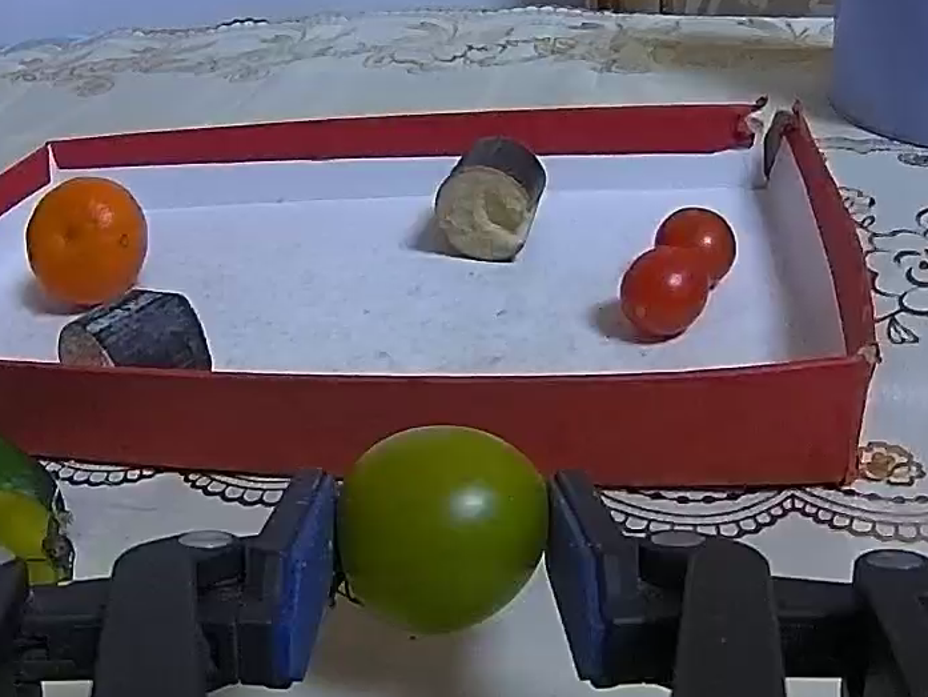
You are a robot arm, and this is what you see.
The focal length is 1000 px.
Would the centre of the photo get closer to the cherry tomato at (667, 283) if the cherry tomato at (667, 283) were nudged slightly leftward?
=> yes
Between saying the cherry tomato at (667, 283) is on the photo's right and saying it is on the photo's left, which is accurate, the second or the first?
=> the first
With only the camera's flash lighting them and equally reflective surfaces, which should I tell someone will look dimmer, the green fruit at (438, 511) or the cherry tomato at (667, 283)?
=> the cherry tomato
